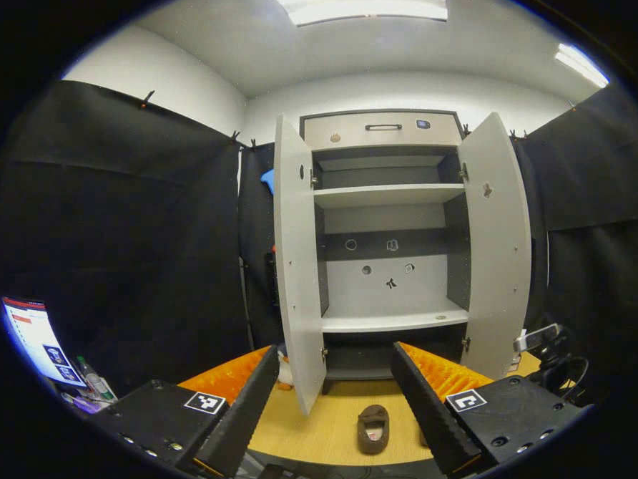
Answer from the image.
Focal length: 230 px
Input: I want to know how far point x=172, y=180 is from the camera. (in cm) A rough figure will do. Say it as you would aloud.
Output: ninety-five centimetres
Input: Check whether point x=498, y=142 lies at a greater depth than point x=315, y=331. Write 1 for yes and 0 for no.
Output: 0
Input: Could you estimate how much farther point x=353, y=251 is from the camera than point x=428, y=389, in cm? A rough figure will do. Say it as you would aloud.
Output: eighty-one centimetres
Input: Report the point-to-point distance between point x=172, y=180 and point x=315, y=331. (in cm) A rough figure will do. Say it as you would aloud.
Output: one hundred three centimetres
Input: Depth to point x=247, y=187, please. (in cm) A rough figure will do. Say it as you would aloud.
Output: one hundred forty-five centimetres
